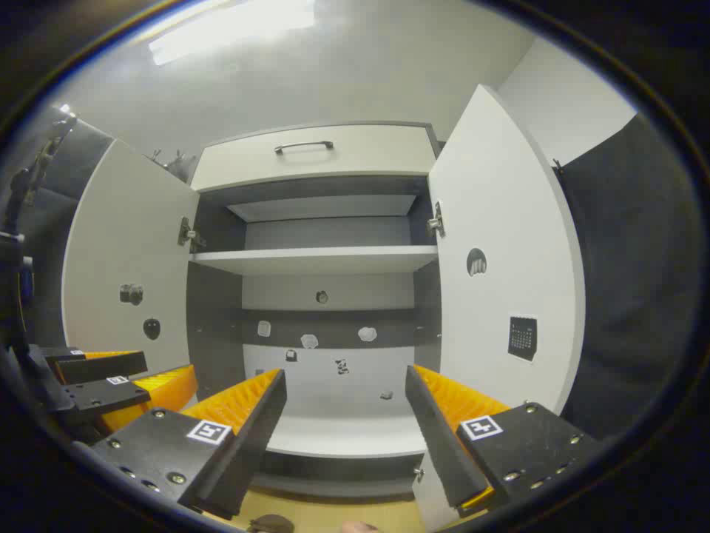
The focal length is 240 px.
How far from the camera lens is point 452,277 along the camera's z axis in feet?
1.037

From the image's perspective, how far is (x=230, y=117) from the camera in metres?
0.962

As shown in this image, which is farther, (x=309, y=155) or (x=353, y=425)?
(x=353, y=425)

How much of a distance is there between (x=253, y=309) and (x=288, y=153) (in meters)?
0.471

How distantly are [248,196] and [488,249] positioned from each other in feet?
1.525

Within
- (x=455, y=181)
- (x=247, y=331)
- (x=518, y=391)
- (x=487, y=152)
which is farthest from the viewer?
(x=247, y=331)

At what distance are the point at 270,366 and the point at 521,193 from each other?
68.9 centimetres

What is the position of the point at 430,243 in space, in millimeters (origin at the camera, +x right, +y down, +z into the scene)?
(146, -51, 439)

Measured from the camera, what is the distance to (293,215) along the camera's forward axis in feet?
2.087

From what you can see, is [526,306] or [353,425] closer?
[526,306]

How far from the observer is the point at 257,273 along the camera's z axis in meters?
0.606

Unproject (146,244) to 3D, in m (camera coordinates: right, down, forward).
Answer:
(-0.326, -0.042, 0.265)

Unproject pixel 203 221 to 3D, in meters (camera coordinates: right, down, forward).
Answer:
(-0.332, -0.115, 0.437)

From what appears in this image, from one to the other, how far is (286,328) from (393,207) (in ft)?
1.521

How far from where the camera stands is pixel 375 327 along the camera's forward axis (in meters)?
0.606

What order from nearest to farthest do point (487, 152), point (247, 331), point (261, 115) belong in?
point (487, 152)
point (247, 331)
point (261, 115)

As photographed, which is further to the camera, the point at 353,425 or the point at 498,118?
the point at 353,425

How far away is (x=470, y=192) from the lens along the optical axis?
24.9 centimetres

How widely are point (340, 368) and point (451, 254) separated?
456 millimetres

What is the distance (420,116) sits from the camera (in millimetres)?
1250

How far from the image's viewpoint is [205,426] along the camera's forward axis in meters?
0.057

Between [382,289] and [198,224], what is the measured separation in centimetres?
48.8

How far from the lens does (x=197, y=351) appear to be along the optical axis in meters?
0.379
